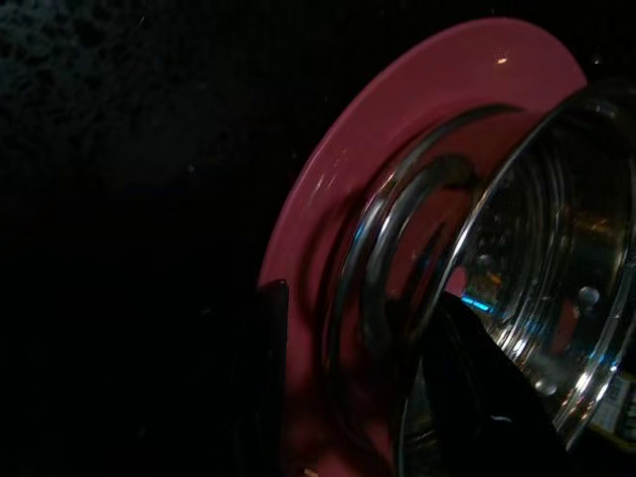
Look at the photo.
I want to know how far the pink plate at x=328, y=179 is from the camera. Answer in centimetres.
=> 12.0 centimetres
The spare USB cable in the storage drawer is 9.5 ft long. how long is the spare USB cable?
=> The spare USB cable is 9.5 ft long.
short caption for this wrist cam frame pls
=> Clear container over a pink plate, dark scene
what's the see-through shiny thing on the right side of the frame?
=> It looks like a clear glass bowl or similar container, tipped on its side.
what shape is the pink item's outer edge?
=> Rounded, like a circle or oval
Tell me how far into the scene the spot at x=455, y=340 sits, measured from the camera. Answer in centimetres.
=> 8.1 centimetres
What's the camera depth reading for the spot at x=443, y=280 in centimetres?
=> 9.0 centimetres
